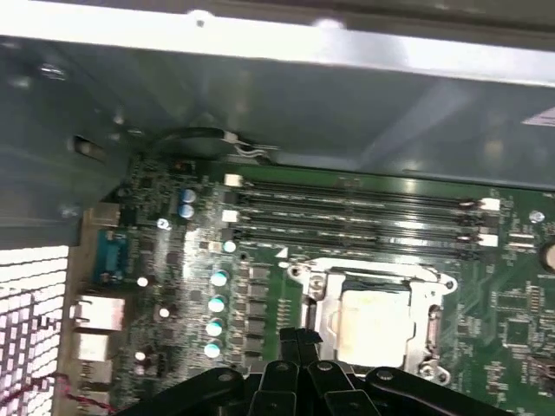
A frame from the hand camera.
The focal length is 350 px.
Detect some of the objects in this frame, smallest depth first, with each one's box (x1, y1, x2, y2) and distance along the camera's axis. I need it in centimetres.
1. black cable: [152, 127, 273, 165]; 14.9 cm
2. red wire: [0, 372, 115, 413]; 17.1 cm
3. blue capacitor: [204, 342, 220, 359]; 19.7 cm
4. blue capacitor: [206, 320, 223, 337]; 19.8 cm
5. blue capacitor: [208, 296, 225, 313]; 19.8 cm
6. blue capacitor: [210, 270, 228, 287]; 19.9 cm
7. blue capacitor: [178, 205, 194, 219]; 20.1 cm
8. blue capacitor: [180, 189, 197, 204]; 20.1 cm
9. green motherboard: [110, 157, 555, 416]; 20.6 cm
10. black memory slot: [239, 231, 479, 259]; 20.6 cm
11. black memory slot: [238, 197, 480, 226]; 20.7 cm
12. black memory slot: [245, 215, 477, 243]; 20.8 cm
13. black memory slot: [234, 223, 378, 241]; 20.8 cm
14. black memory slot: [251, 181, 479, 210]; 20.9 cm

